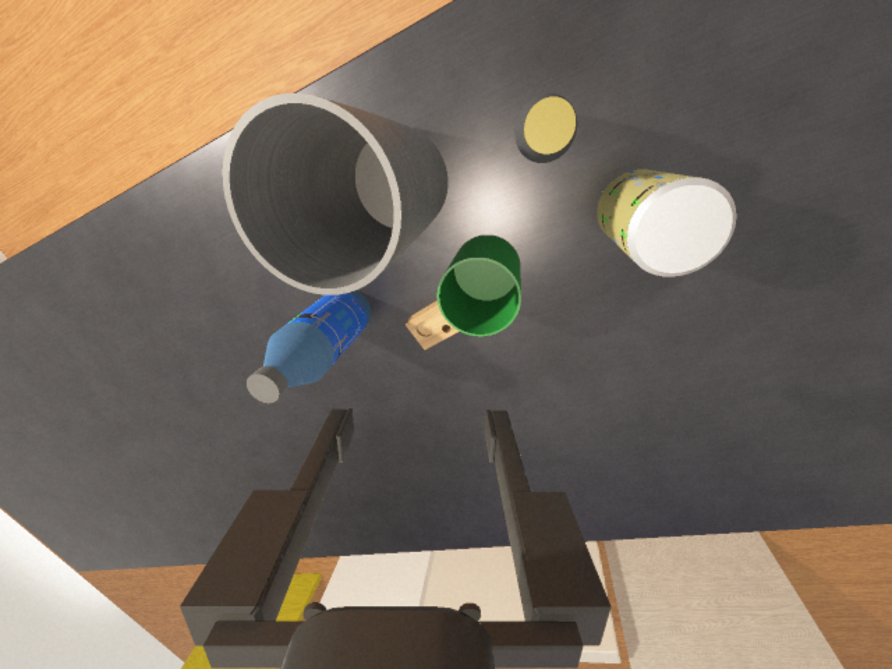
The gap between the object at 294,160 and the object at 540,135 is 67 mm.
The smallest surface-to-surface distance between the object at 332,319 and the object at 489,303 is 117 mm.
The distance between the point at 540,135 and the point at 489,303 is 202 mm.
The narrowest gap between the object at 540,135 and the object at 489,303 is 78 mm.
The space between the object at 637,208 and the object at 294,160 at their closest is 145 mm.
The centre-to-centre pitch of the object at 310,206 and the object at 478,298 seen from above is 130 mm.
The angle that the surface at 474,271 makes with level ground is 0°.
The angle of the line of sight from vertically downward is 29°.
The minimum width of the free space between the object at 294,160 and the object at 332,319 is 84 mm.
